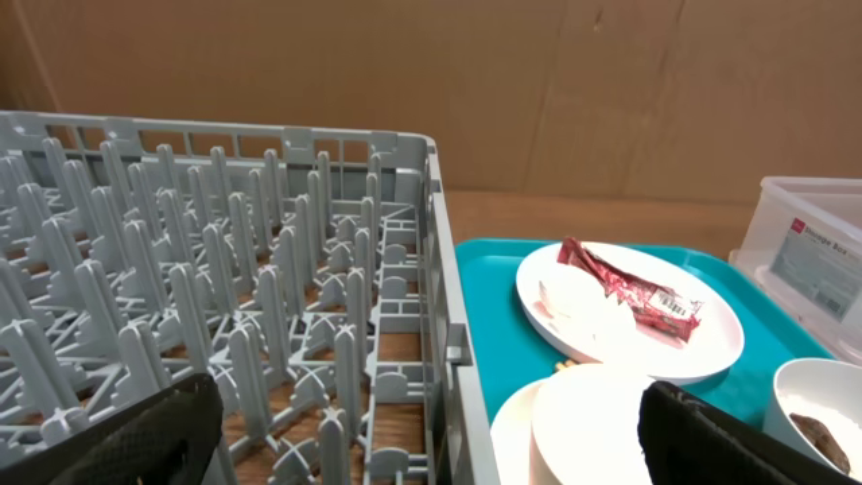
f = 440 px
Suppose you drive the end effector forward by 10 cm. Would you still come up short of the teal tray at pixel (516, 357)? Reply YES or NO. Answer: YES
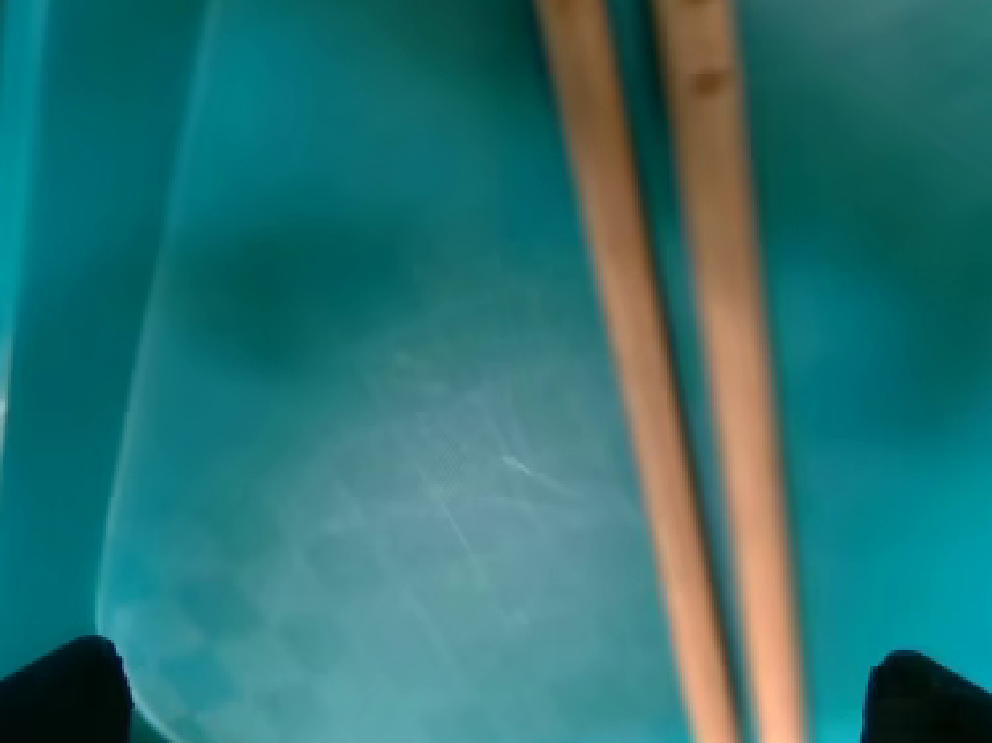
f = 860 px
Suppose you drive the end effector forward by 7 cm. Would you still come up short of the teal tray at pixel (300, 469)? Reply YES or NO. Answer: NO
